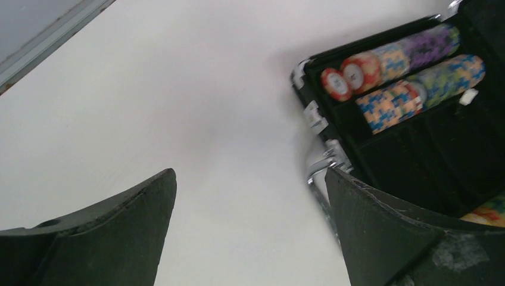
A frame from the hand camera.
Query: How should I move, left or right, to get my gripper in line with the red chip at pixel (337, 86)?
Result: right
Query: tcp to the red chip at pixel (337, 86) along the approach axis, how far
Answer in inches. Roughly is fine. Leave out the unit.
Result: 5
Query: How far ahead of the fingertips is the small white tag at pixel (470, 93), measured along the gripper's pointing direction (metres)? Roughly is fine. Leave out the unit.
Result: 0.13
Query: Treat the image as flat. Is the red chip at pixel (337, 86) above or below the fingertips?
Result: above
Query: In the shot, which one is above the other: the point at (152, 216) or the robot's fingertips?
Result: the robot's fingertips
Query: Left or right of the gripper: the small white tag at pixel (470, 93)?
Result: right
